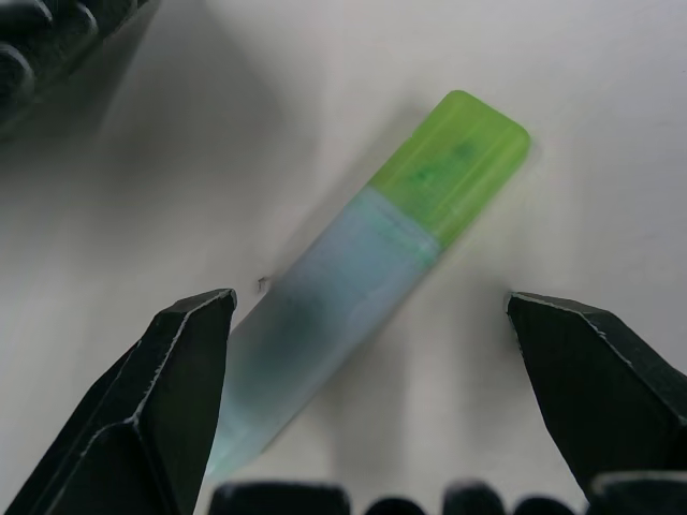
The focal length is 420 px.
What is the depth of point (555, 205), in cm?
11.2
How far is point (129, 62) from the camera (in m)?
0.155
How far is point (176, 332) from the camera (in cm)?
7.0
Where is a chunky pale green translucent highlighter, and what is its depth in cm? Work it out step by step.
Pixel: (345, 287)
Opposite edges: (308, 249), (385, 319)
Span in pixels = sqrt((385 - 308)**2 + (319 - 249)**2) = 104 px
Physical span ~ 2.6 cm
Depth = focal length * physical span / span in pixels = 420 * 2.6 / 104 = 10.5 cm
